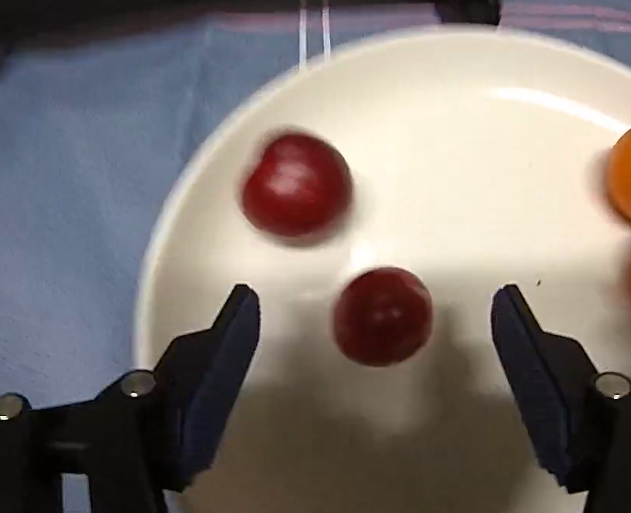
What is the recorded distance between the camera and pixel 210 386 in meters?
0.087

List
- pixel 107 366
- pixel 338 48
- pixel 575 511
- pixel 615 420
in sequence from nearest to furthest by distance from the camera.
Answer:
pixel 615 420, pixel 575 511, pixel 107 366, pixel 338 48

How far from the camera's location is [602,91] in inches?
7.06

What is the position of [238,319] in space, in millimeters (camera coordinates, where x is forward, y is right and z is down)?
(105, -17, 14)

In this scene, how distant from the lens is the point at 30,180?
8.03 inches

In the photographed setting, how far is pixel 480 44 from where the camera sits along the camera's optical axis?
0.622 ft

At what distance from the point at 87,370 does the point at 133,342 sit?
2.3 centimetres

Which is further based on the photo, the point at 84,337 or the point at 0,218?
the point at 0,218

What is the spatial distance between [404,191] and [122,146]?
5.16 inches

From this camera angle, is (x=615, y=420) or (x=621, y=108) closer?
(x=615, y=420)

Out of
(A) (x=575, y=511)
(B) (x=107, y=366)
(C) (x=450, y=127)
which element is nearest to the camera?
(A) (x=575, y=511)

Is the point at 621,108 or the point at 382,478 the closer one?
the point at 382,478

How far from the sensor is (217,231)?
6.55 inches

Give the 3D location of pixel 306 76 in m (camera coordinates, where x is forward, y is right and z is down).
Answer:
(0.182, -0.005, -0.072)

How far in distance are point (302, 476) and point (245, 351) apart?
2.30 inches

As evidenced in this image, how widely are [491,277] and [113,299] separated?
144mm

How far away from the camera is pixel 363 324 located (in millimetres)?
138

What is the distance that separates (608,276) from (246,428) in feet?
0.476

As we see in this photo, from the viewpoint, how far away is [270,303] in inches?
6.59

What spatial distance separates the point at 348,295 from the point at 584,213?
4.34 inches

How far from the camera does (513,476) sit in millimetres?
137

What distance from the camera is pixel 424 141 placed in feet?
0.633

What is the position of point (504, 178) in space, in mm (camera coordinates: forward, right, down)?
(186, 79, -31)
